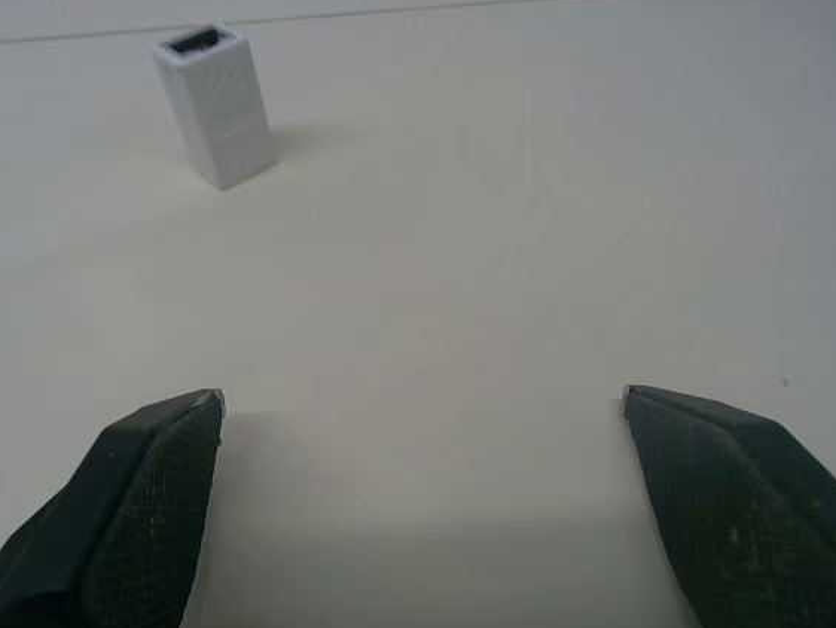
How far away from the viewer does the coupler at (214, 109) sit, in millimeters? 141 millimeters
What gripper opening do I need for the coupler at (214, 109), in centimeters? 2.2 centimeters
